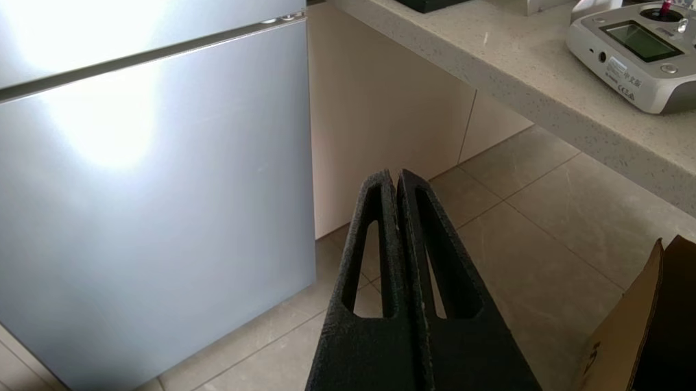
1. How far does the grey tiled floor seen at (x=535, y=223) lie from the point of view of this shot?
Somewhere near 145.0 cm.
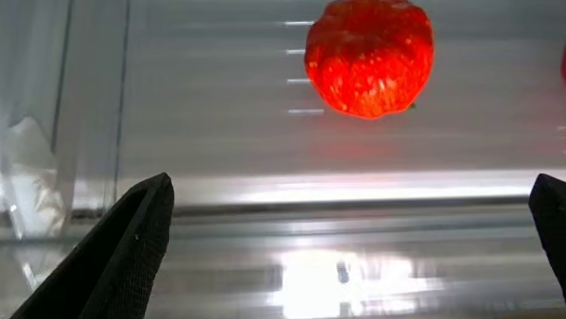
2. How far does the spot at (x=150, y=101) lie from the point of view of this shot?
Somewhere near 33.4 cm.
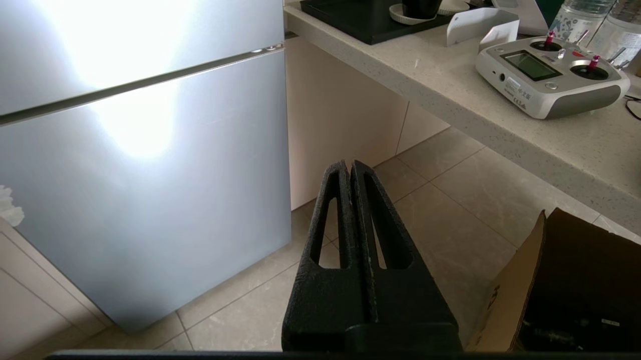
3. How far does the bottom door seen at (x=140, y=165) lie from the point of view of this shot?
Somewhere near 69.9 cm.
